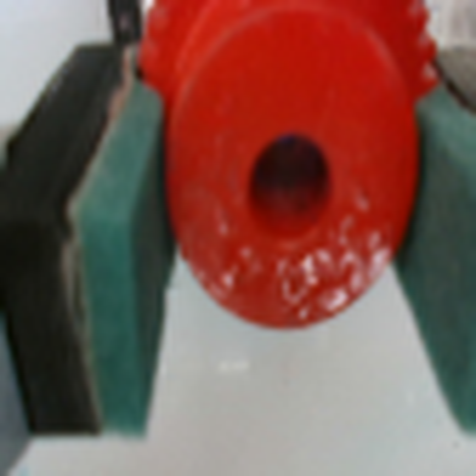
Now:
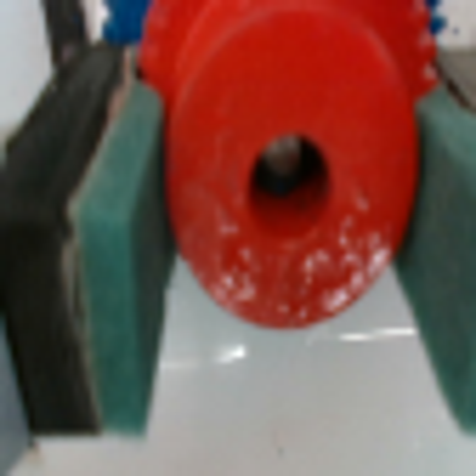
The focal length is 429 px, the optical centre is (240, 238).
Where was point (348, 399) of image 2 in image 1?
[363, 403]
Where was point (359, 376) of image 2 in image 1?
[374, 381]
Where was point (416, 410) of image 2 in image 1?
[429, 413]
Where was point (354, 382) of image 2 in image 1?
[368, 386]
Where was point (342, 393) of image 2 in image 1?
[357, 398]
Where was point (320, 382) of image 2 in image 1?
[335, 387]
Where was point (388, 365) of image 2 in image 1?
[402, 369]
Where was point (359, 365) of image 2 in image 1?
[374, 370]
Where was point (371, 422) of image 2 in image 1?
[385, 425]
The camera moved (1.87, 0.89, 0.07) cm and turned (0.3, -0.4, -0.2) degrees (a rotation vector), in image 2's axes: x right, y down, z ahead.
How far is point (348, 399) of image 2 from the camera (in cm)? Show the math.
In image 1: (363, 403)
Lens distortion: too large to triangulate
Depth by eye ≈ 40.4 cm
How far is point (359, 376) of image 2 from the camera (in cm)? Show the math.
In image 1: (374, 381)
Lens distortion: too large to triangulate
Depth by eye ≈ 40.2 cm
